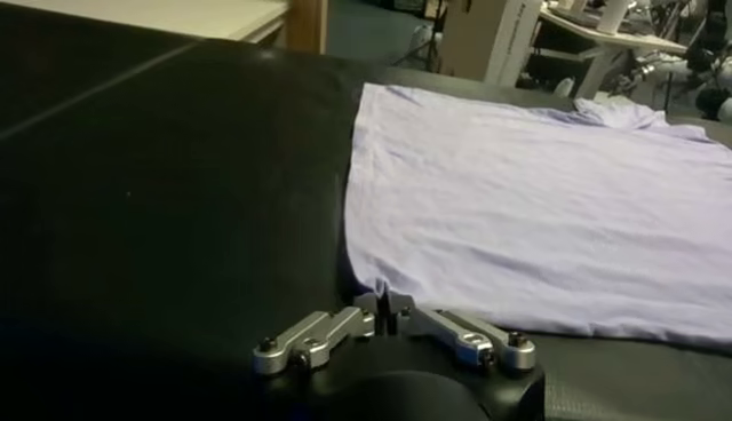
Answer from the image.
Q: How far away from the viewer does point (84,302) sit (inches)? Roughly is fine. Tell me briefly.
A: From the viewpoint of this photo, point (84,302) is 8 inches away.
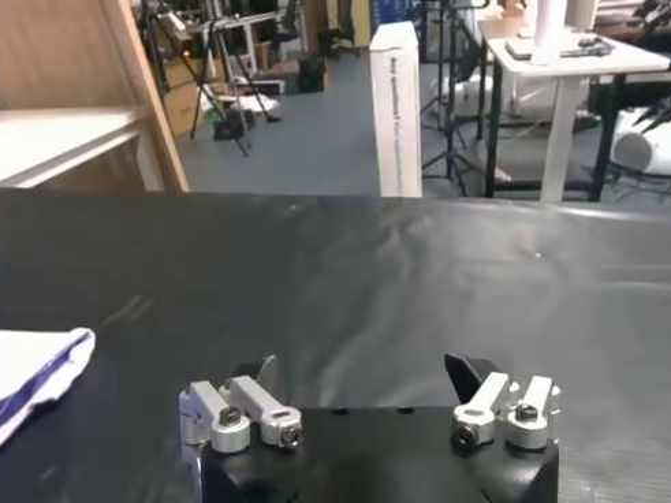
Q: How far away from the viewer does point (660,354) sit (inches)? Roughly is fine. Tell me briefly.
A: From the viewpoint of this photo, point (660,354) is 12 inches away.
